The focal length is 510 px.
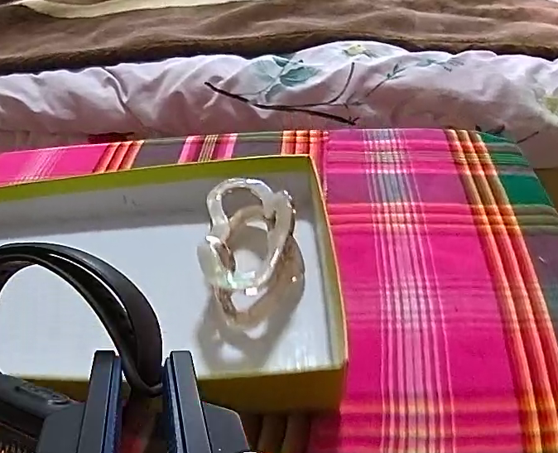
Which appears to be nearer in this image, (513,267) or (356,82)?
(513,267)

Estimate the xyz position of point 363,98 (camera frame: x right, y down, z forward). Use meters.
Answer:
(0.108, -0.152, 0.605)

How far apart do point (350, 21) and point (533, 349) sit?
25.33 inches

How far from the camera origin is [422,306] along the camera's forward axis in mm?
256

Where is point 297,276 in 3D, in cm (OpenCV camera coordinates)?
(1.0, 2.5, 26.0)

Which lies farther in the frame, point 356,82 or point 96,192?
point 356,82

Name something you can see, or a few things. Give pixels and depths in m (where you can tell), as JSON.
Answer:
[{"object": "black band bracelet", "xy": [50, 314]}, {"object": "tray", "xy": [108, 183], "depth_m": 0.310}]

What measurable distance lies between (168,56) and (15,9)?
396mm

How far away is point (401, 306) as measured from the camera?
0.26 meters

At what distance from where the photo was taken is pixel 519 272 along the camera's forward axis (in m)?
0.27

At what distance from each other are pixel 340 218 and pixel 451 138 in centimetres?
13.4

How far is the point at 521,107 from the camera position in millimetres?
589

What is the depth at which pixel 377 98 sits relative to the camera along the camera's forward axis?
1.976 feet

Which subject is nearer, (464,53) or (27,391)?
(27,391)

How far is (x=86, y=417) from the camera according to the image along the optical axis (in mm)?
87

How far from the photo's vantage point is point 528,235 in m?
0.29

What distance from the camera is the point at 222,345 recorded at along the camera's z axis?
0.784 feet

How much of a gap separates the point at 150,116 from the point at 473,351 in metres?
0.53
